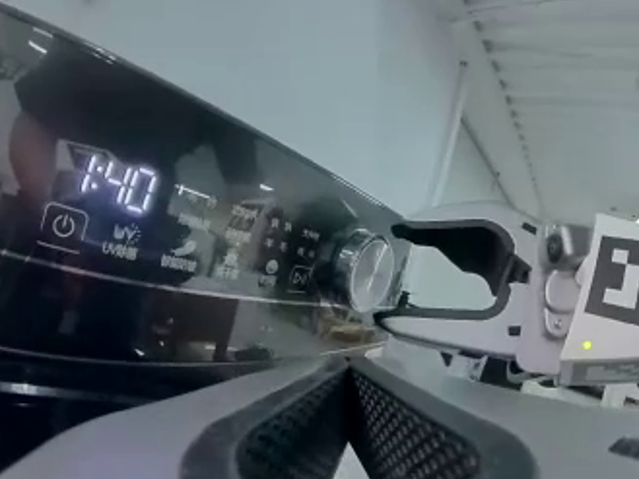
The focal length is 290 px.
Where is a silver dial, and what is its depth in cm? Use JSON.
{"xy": [368, 258], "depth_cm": 22.4}
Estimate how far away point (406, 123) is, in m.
1.67
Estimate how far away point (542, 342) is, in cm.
14.1
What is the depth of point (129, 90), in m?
0.11
